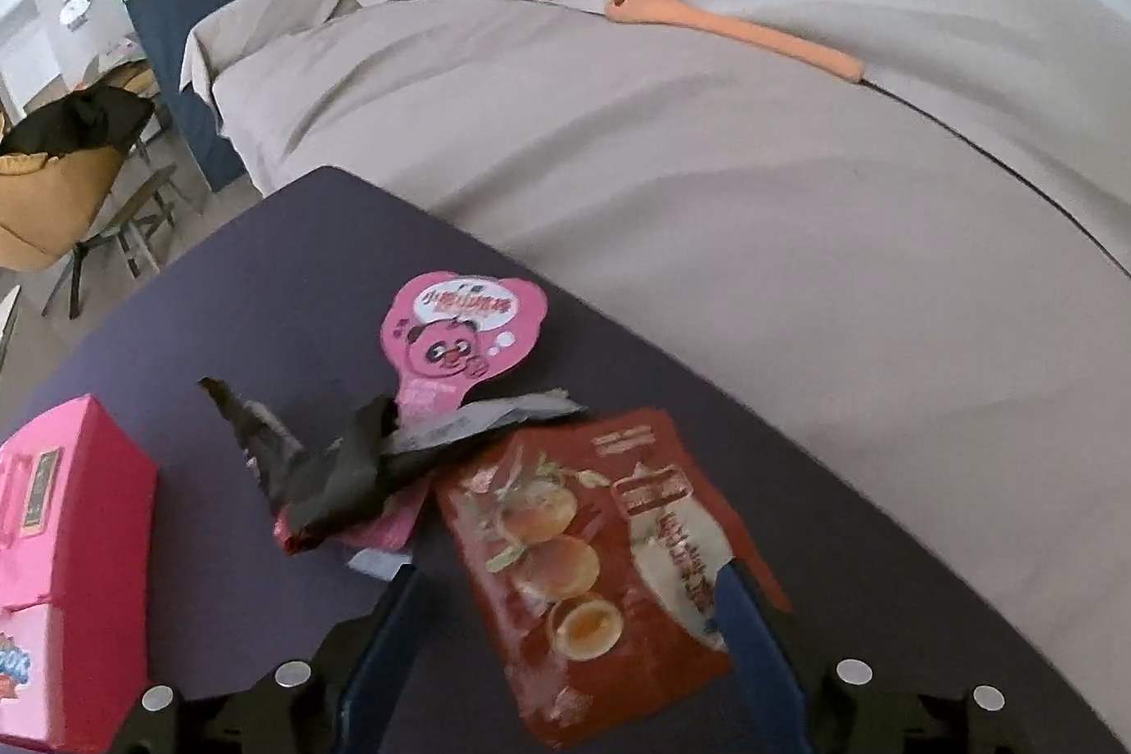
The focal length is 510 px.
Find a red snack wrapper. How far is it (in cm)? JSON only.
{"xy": [594, 566], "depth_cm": 10.9}
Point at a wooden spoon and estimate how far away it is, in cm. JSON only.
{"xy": [735, 29], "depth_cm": 45.8}
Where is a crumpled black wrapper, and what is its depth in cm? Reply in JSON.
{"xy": [342, 468], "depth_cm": 11.5}
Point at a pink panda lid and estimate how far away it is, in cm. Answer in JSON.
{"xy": [455, 329], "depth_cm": 15.0}
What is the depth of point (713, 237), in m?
0.240
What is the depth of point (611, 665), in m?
0.101
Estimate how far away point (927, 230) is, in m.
0.241
